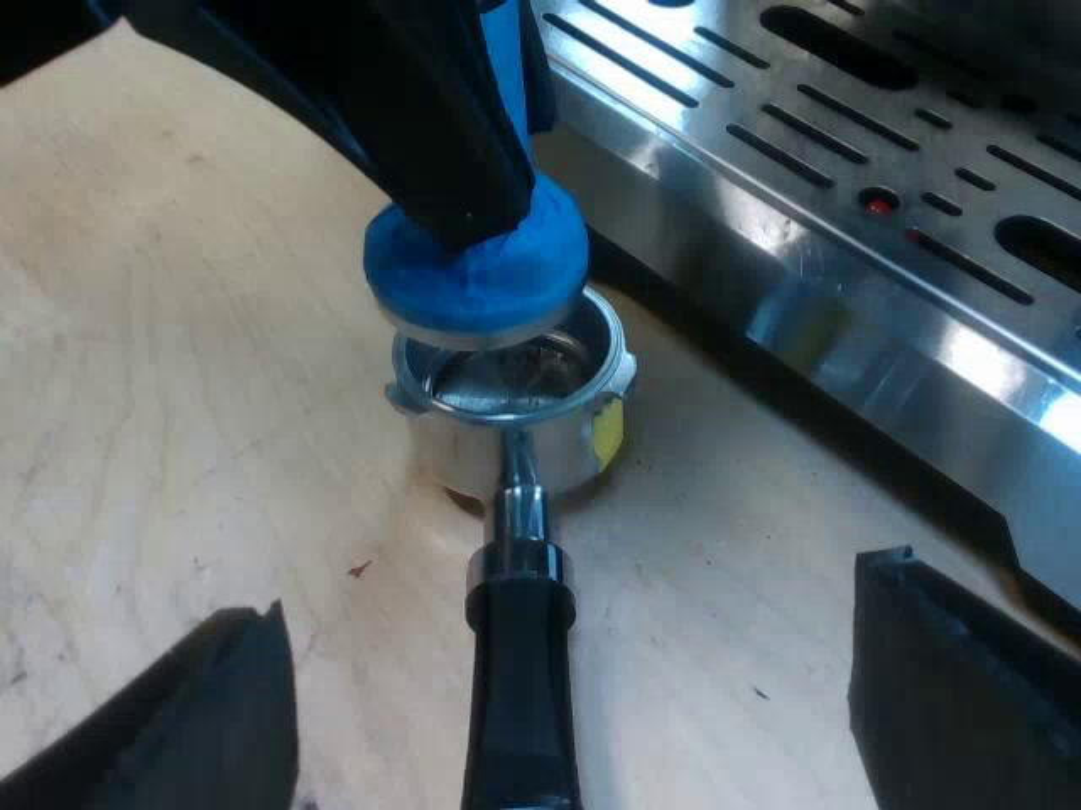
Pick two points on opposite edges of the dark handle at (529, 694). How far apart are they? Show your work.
Physical size ≈ 2.1 cm
Edges: (473, 694), (570, 694)
Size in pixels = 570 − 473 = 97 px
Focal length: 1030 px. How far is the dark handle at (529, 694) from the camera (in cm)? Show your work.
Distance = focal length × physical size / size in pixels = 1030 × 2.1 / 97 = 22.3 cm
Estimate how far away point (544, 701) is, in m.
0.218
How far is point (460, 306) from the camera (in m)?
0.219
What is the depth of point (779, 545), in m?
0.271
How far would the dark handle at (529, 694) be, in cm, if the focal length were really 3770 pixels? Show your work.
Distance = focal length × physical size / size in pixels = 3770 × 2.1 / 97 = 81.6 cm
